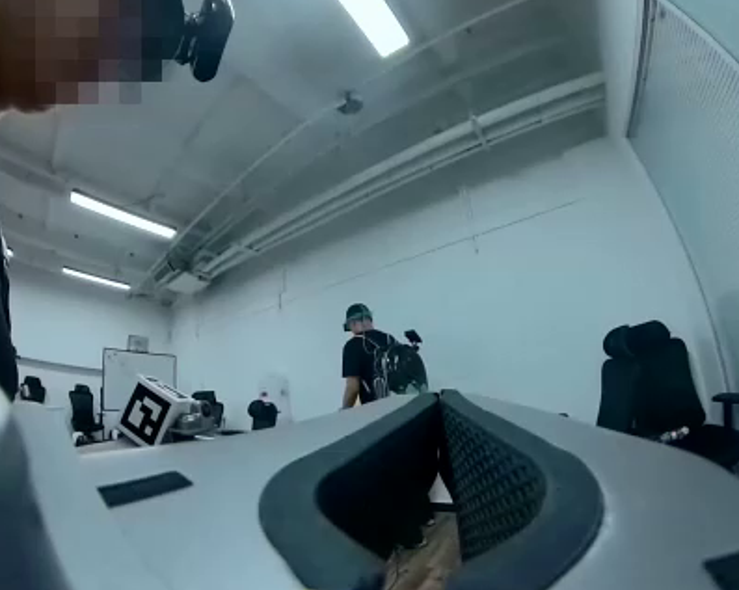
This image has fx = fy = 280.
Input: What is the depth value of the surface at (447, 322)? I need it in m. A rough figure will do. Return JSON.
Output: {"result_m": 2.1}
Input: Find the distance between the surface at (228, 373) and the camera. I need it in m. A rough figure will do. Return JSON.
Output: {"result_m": 4.1}
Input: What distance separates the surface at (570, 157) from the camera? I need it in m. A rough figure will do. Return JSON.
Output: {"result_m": 1.7}
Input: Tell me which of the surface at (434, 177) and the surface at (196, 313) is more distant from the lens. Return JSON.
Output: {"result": "surface at (196, 313)"}
